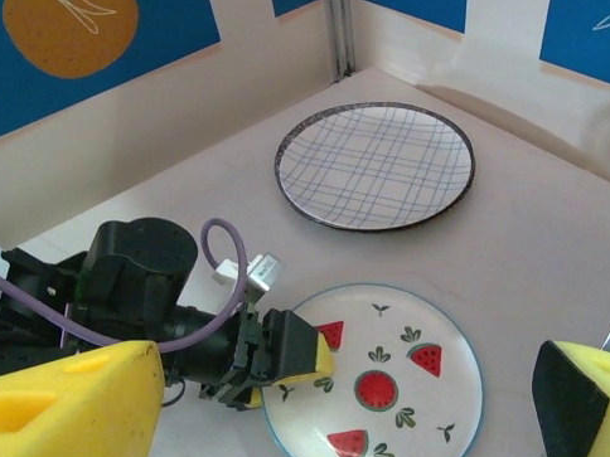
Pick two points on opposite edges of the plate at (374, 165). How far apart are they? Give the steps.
Actual span ≈ 26.5 cm
Edges: (275, 167), (474, 167)
Apparent span = 474 - 275 = 199 px
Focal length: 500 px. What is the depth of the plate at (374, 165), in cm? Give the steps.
Distance from the camera = focal length * actual span / apparent span = 500 * 26.5 / 199 = 66.6 cm
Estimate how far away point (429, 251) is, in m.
0.59
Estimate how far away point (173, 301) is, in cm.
35.4
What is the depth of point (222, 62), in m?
0.81
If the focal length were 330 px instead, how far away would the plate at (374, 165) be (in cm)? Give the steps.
Distance from the camera = focal length * actual span / apparent span = 330 * 26.5 / 199 = 43.9 cm
